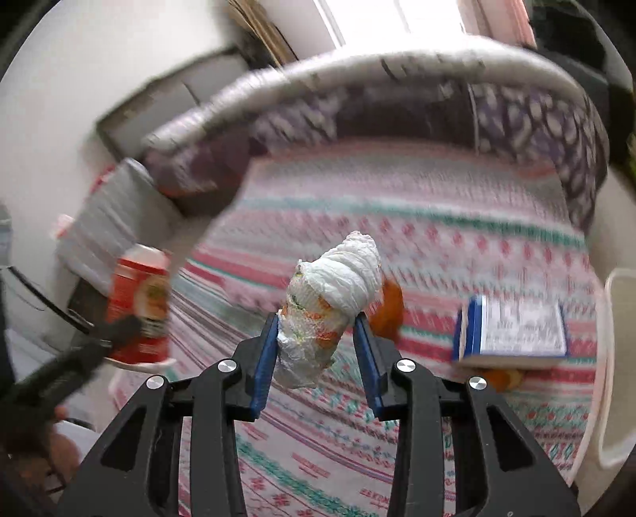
[INFO] distance between the blue-edged box at pixel <517, 330> and the white crumpled plastic bag at pixel <330, 294>: 16 centimetres
[INFO] camera depth of pixel <447, 302>: 20 centimetres
[INFO] front-most of the blue-edged box at pixel <517, 330>, the blanket at pixel <457, 223>: the blue-edged box
[INFO] pixel <287, 197> distance from viewpoint: 40 centimetres
[INFO] measured depth of pixel <450, 145>: 34 centimetres
